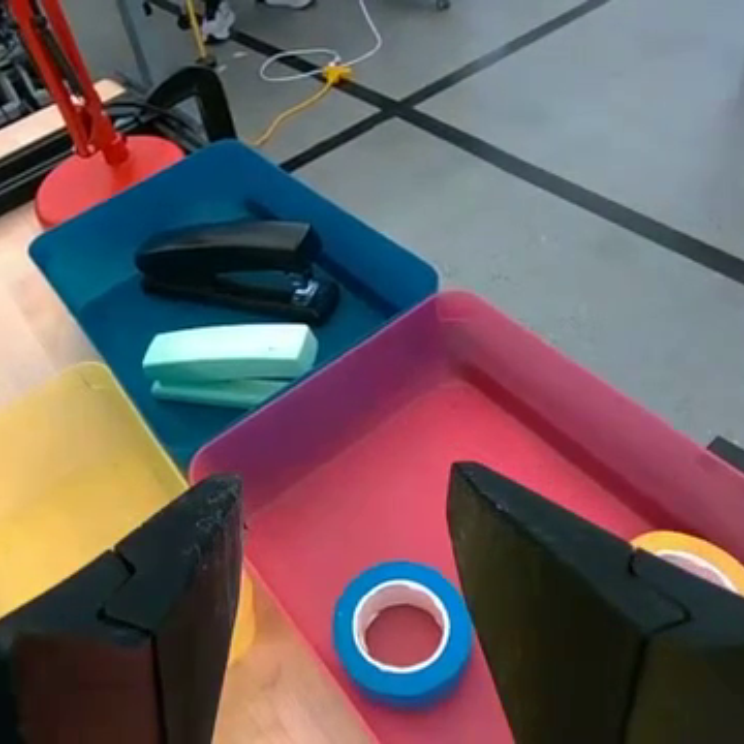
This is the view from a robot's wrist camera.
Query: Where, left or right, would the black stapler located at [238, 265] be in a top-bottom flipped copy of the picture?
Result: left
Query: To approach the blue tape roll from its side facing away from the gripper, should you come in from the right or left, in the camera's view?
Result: right
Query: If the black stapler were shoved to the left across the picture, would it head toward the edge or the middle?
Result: the edge
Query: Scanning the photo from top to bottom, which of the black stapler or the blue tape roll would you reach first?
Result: the black stapler
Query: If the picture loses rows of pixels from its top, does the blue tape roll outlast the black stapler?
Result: yes
